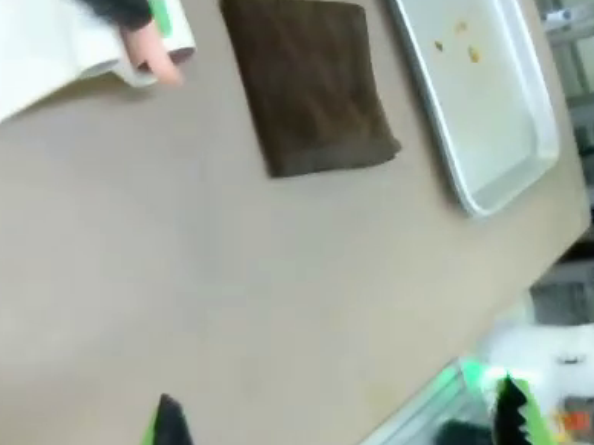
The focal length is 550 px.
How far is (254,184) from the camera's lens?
444 mm

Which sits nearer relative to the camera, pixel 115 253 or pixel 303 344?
pixel 115 253

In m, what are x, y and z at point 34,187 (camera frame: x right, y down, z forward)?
(-0.170, -0.025, 0.332)

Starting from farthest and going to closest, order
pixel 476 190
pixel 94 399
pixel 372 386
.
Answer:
1. pixel 476 190
2. pixel 372 386
3. pixel 94 399

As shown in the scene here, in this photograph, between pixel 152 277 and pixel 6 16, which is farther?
pixel 152 277

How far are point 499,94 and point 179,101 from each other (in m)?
0.50

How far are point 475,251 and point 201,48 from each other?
402mm

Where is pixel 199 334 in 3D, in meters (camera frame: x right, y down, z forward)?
(-0.072, 0.082, 0.398)

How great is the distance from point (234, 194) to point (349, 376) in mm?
199

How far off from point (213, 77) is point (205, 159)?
2.72 inches

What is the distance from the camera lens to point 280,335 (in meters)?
0.45

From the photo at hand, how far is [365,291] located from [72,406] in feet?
0.94

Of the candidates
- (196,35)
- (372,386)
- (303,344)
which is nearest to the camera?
(196,35)

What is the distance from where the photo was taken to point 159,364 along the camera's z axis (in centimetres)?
37.5

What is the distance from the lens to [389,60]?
57.3 centimetres

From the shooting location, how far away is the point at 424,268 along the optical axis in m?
0.57

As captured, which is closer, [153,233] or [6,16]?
[6,16]

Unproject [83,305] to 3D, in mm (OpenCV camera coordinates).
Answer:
(-142, 53, 345)

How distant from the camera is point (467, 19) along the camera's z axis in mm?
694

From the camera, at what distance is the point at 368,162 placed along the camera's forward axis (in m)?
0.52

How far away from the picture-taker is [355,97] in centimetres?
51.6

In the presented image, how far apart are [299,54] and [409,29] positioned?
0.514 feet

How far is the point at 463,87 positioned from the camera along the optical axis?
66.2cm
